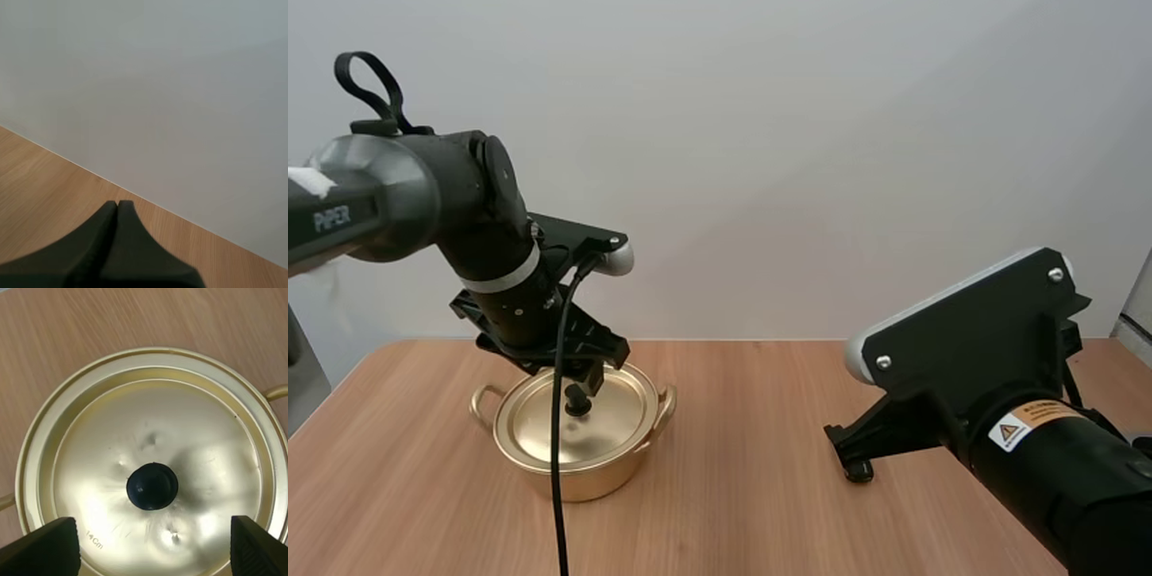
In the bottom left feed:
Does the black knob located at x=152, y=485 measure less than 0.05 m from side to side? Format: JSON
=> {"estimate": true}
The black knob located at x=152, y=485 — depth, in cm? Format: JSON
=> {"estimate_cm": 15.9}
